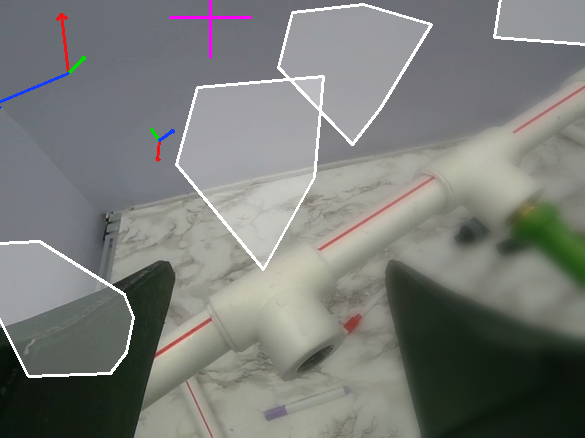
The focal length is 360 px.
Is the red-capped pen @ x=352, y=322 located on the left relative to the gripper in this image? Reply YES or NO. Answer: NO
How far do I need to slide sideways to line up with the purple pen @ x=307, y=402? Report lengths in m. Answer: 0.02 m to the right
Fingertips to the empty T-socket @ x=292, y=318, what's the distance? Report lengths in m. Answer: around 0.03 m
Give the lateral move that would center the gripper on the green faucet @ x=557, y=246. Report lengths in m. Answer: 0.15 m to the right
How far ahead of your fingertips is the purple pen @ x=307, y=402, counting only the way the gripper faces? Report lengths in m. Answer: around 0.05 m
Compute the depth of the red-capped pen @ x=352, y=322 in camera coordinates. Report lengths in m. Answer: around 0.56 m
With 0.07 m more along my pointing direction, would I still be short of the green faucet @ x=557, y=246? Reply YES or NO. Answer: NO
